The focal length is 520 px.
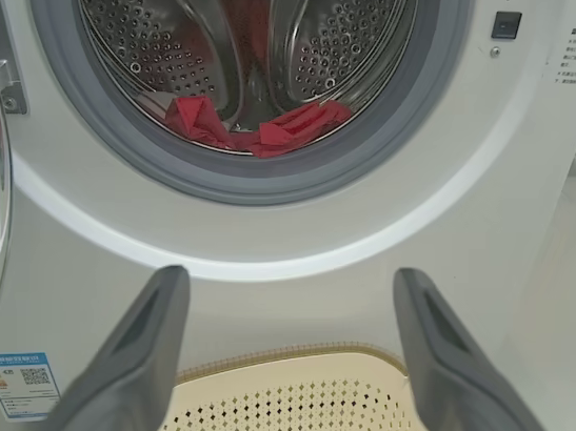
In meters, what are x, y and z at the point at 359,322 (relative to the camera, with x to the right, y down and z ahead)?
(0.080, 0.117, 0.558)

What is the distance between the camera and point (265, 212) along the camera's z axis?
485 millimetres

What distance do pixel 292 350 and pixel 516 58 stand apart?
350mm

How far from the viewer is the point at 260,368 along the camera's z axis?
1.749 feet

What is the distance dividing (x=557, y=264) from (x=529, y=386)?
34.3 centimetres

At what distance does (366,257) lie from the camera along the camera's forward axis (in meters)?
0.500

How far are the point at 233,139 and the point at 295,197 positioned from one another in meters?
0.078

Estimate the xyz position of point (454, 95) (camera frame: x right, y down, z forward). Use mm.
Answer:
(140, -101, 427)

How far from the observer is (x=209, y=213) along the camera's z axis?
480mm

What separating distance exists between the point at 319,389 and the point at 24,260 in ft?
1.051

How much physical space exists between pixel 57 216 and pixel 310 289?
24.7cm

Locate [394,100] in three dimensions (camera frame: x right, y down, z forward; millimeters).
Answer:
(93, -100, 443)

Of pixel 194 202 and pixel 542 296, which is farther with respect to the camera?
pixel 542 296

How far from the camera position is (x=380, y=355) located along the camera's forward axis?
50.9cm

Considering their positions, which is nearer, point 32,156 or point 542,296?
point 32,156

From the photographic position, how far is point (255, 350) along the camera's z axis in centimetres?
53.6

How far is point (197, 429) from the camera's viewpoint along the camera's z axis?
526 millimetres

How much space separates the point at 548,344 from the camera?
799 millimetres

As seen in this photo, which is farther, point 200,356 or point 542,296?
point 542,296

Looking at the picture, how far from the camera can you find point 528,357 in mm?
771

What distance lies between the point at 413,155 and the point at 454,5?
5.04 inches
